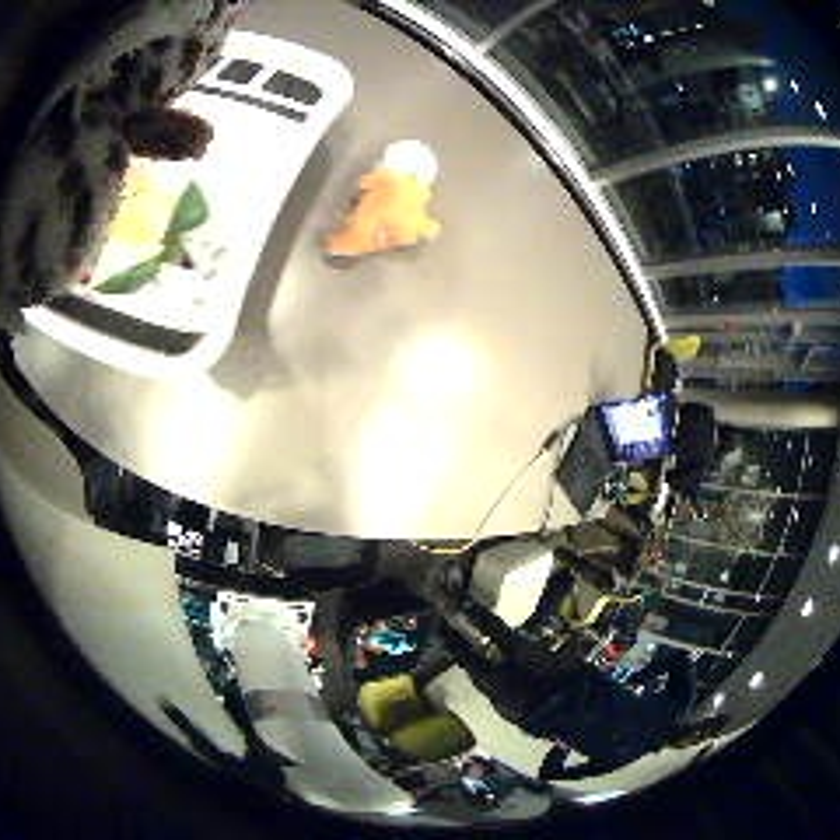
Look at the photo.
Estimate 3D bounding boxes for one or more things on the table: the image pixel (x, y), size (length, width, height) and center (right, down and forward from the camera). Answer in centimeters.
1. orange plush toy: [390, 211]; [18.1, 11.0, 9.0]; [-4.4, -26.7, 27.3] cm

